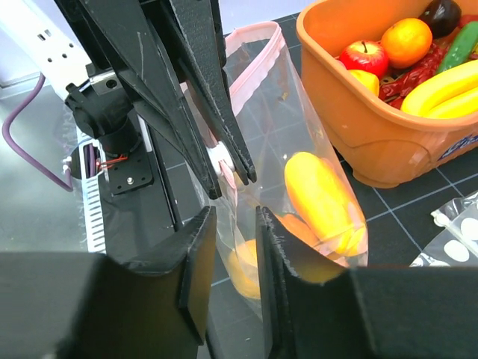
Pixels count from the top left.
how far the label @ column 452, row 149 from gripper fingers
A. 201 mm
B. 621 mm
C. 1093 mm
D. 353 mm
D.
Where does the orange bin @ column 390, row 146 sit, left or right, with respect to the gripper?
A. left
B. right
B.
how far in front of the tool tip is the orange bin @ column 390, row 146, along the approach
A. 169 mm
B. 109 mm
A.
